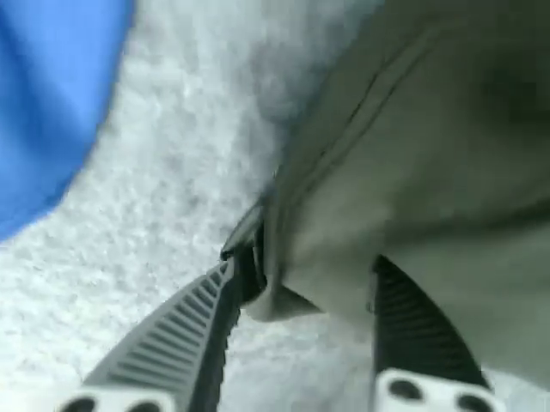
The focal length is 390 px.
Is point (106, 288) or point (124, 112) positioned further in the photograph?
point (106, 288)

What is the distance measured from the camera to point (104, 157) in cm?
12.3

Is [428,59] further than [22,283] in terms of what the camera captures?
No

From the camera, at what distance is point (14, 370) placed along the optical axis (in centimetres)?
20.4

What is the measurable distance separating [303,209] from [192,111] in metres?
0.051

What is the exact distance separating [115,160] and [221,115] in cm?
3.8

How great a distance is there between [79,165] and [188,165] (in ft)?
0.110

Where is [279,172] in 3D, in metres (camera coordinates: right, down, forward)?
(0.004, -0.010, 0.127)

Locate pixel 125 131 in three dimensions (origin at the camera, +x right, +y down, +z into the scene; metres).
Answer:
(-0.042, -0.021, 0.116)

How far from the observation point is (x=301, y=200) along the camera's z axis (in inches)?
5.29

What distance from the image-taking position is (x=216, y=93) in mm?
109

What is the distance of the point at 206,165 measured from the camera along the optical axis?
0.409ft

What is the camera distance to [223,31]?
0.098 meters

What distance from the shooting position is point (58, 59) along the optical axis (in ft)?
0.326

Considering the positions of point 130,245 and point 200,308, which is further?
point 130,245

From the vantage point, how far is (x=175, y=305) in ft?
0.334

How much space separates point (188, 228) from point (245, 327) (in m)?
0.062

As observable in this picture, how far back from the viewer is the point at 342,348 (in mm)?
194

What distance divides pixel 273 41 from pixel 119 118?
0.163 feet

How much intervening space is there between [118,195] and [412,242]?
108 mm

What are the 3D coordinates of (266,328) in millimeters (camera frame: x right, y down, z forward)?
(0, 58, 181)
